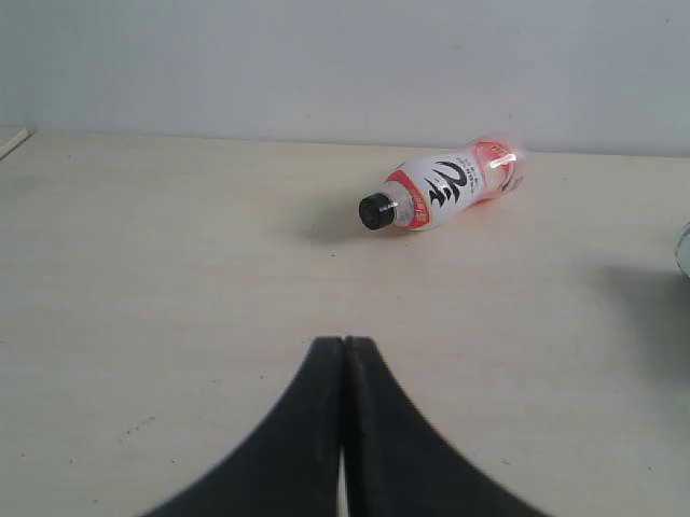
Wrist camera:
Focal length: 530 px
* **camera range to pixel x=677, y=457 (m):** 0.31
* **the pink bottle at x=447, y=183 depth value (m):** 0.47
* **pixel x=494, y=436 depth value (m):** 0.32
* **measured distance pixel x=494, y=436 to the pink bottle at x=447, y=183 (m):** 0.23
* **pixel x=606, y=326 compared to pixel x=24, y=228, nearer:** pixel x=606, y=326
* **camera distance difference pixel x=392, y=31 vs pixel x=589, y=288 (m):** 0.18
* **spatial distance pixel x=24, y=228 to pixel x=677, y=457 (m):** 0.53
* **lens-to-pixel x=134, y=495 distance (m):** 0.28
